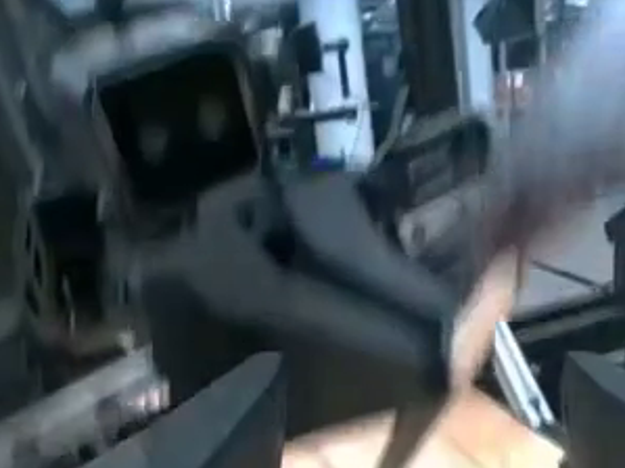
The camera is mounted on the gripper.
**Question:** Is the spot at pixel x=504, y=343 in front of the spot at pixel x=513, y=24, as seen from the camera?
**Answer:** Yes

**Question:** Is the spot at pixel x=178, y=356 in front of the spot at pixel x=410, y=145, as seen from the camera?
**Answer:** Yes

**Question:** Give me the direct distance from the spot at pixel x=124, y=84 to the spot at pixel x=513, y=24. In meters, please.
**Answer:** 4.73 metres

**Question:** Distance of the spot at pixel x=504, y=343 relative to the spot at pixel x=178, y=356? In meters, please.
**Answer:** 0.44 metres

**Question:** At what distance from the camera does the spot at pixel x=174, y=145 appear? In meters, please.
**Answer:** 0.20 metres

